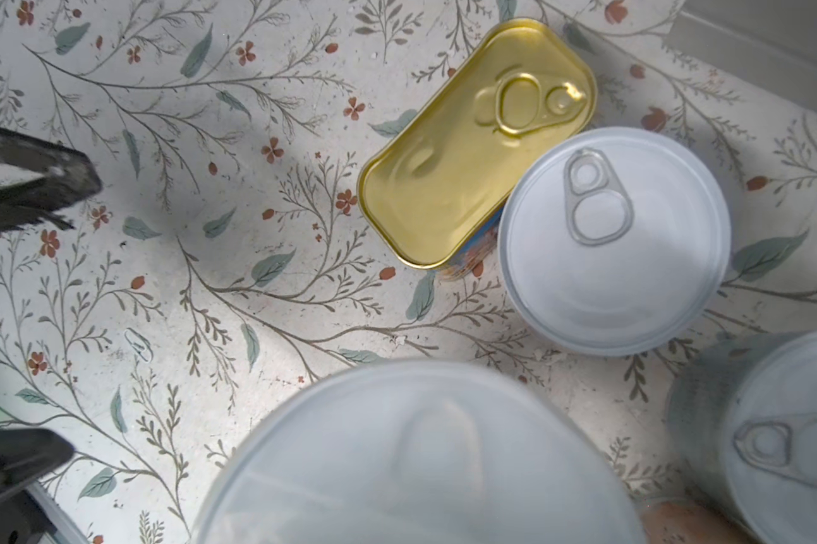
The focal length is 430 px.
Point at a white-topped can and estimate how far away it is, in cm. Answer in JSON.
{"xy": [614, 236], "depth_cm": 14.8}
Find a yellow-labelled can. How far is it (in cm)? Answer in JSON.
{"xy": [517, 100], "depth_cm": 17.2}
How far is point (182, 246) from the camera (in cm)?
26.7
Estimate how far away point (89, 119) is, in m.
0.290
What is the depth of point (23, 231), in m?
0.301
